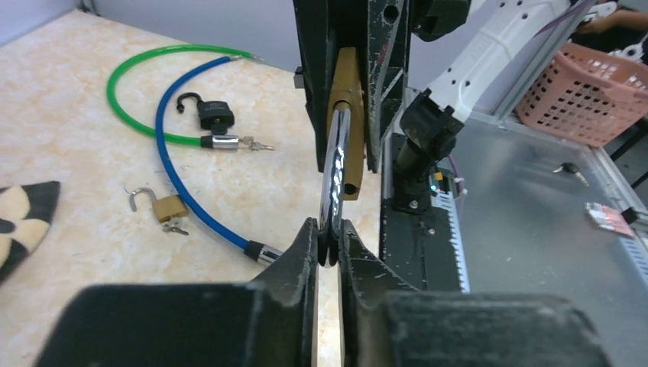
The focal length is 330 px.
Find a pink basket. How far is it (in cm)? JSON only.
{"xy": [584, 102], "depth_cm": 75.2}
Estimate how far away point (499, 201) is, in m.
0.612
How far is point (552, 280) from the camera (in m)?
0.514
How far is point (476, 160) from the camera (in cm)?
68.5
